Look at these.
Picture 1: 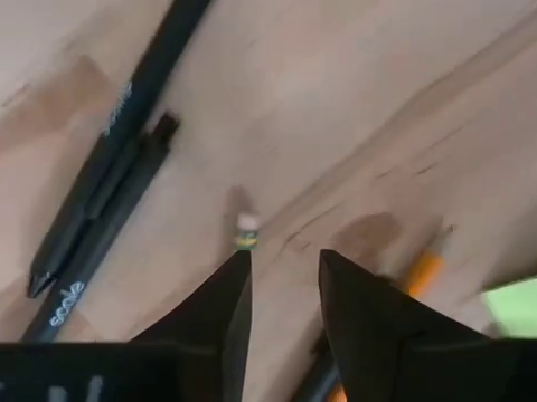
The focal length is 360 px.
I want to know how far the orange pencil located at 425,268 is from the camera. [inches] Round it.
5in
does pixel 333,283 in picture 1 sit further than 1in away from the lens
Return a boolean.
True
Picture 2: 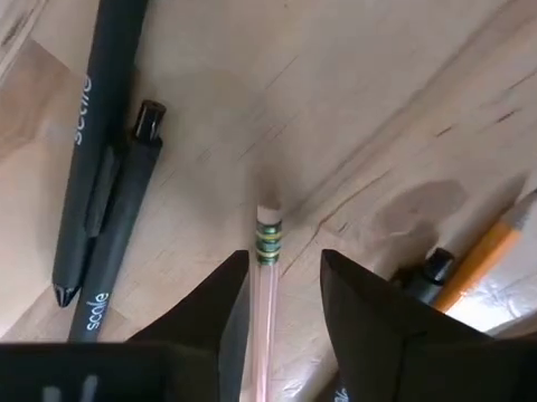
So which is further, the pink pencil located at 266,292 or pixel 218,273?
The pink pencil located at 266,292
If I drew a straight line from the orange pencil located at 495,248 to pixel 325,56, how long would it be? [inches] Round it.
3in
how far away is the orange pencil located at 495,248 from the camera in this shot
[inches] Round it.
4in
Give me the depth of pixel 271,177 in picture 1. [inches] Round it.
5in
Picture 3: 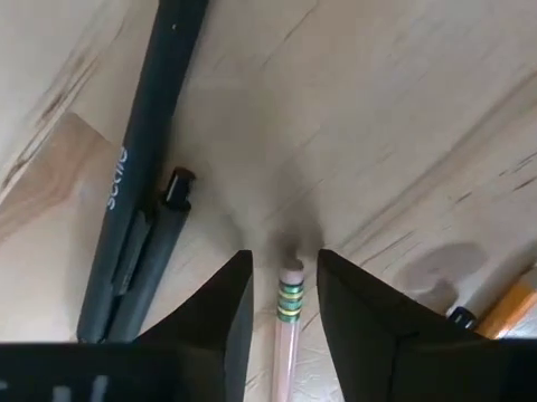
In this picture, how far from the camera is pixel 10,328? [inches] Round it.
5in
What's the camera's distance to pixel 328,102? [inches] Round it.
4in
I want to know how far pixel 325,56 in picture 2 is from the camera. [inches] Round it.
4in
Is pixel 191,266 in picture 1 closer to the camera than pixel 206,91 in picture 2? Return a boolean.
False
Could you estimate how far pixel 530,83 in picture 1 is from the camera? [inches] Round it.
5in
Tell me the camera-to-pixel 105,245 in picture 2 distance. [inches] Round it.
4in
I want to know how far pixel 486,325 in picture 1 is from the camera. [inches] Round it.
6in
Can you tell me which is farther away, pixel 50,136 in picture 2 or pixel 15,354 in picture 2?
Pixel 50,136 in picture 2
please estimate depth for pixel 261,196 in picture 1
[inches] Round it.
5in
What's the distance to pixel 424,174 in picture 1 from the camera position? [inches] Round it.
5in
